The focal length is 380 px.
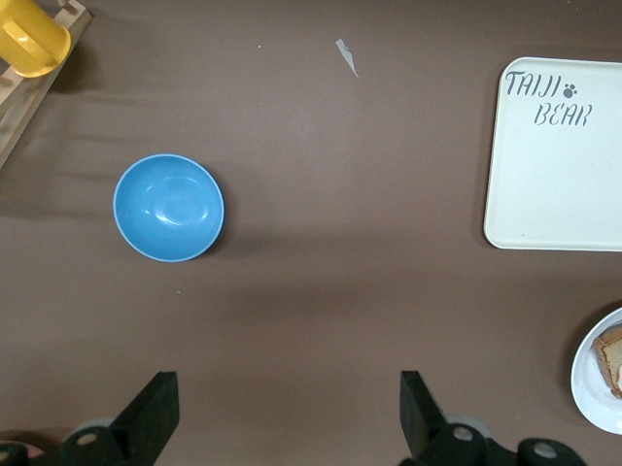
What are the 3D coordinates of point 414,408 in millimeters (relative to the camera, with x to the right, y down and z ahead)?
(34, 57, 125)

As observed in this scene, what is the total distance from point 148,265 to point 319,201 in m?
0.257

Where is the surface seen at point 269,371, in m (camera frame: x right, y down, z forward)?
(-0.067, 0.202, 0.566)

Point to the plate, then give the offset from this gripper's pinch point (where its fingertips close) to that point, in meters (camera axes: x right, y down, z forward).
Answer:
[603,383], offset (0.467, 0.170, 0.426)

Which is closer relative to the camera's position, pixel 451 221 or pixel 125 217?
pixel 125 217

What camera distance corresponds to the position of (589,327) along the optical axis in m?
0.587

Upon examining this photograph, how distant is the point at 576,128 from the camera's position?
0.531m

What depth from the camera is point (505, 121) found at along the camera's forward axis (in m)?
0.523

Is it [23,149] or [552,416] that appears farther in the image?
[552,416]

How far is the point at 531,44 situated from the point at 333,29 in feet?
0.890

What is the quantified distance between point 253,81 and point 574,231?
1.683 feet

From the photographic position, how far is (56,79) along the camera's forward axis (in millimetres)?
480

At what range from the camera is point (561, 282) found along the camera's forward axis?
571 millimetres

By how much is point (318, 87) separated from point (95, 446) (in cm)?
48.1

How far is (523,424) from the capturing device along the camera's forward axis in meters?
0.609

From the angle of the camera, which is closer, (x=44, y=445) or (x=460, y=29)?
(x=460, y=29)

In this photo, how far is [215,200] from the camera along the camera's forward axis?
0.492m

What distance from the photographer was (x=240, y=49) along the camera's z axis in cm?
48.8
